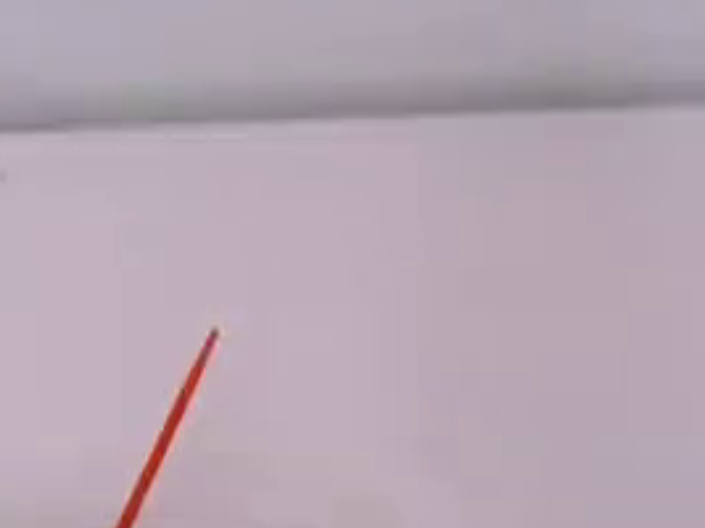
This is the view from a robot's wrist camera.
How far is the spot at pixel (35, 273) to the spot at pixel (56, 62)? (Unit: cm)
roughly 12.1 cm

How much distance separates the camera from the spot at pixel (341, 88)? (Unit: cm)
roughly 55.4 cm

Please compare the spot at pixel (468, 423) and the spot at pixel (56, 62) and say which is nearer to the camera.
the spot at pixel (468, 423)

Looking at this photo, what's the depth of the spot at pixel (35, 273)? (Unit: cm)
roughly 47.2 cm

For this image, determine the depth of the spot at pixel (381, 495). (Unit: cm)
roughly 39.8 cm

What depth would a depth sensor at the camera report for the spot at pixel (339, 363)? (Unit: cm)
roughly 44.1 cm

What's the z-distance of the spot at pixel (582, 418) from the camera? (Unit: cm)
roughly 42.4 cm

